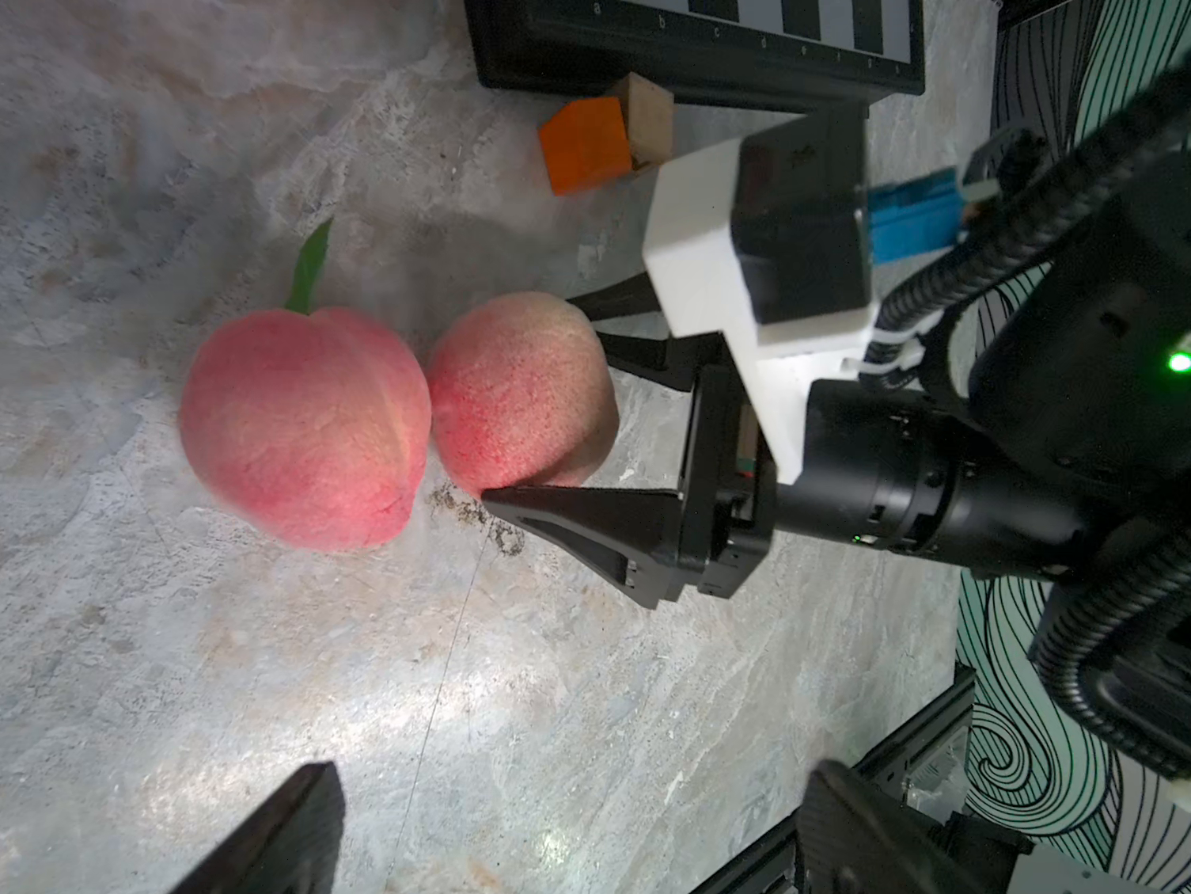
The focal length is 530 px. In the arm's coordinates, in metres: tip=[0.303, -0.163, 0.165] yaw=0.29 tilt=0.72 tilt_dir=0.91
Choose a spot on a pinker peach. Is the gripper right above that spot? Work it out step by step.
Pinker peach: at (306, 428)
Going straight down, the gripper lands at: (346, 587)
Gap right in the image ≈ -0.023 m
Gap up in the image ≈ 0.061 m
Image right, in the arm's axes = (cos(yaw), sin(yaw)) = (cos(0.29), sin(0.29)) = (0.958, 0.286)
Image up, in the arm's axes = (-sin(yaw), cos(yaw)) = (-0.286, 0.958)
Move = gap right × image right + gap up × image up = -0.023 × (0.958, 0.286) + 0.061 × (-0.286, 0.958) = (-0.039, 0.052) m
Target = tip + move = (0.303, -0.163) + (-0.039, 0.052) = (0.264, -0.111) m
Length of the move = √((-0.039)² + 0.052²) = 0.065 m
Lined up (within 0.02 m)? 0.065 ≥ 0.02, so no
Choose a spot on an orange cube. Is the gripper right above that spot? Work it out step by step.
Orange cube: at (586, 153)
Going straight down, the gripper lands at: (346, 587)
Gap right in the image ≈ 0.105 m
Gap up in the image ≈ 0.183 m
Image right, in the arm's axes = (cos(yaw), sin(yaw)) = (cos(0.29), sin(0.29)) = (0.958, 0.286)
Image up, in the arm's axes = (-sin(yaw), cos(yaw)) = (-0.286, 0.958)
Move = gap right × image right + gap up × image up = 0.105 × (0.958, 0.286) + 0.183 × (-0.286, 0.958) = (0.048, 0.205) m
Target = tip + move = (0.303, -0.163) + (0.048, 0.205) = (0.351, 0.042) m
Length of the move = √(0.048² + 0.205²) = 0.211 m
Lined up (within 0.02 m)? 0.211 ≥ 0.02, so no
